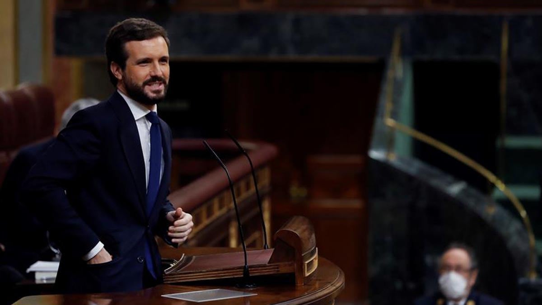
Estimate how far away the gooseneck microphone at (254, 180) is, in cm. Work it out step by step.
Edge pixels: (227, 130), (267, 248)
Real size across the line of sight ≈ 35.7 cm
Size in the image = sqrt((267 - 227)^2 + (248 - 130)^2) = 125 px
Focal length ≈ 2280 px
Distance = focal length * real size / size in the image = 2280 * 35.7 / 125 = 651.2 cm
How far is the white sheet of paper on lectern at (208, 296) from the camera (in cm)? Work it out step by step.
Edge pixels: (161, 296), (256, 294)
Real size across the line of sight ≈ 25.0 cm
Size in the image = sqrt((256 - 161)^2 + (296 - 294)^2) = 95 px
Distance = focal length * real size / size in the image = 2280 * 25.0 / 95 = 600.0 cm
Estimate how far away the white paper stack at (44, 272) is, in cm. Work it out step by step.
Edge pixels: (26, 271), (57, 271)
Real size across the line of sight ≈ 12.3 cm
Size in the image = 57 - 26 = 31 px
Distance = focal length * real size / size in the image = 2280 * 12.3 / 31 = 904.6 cm
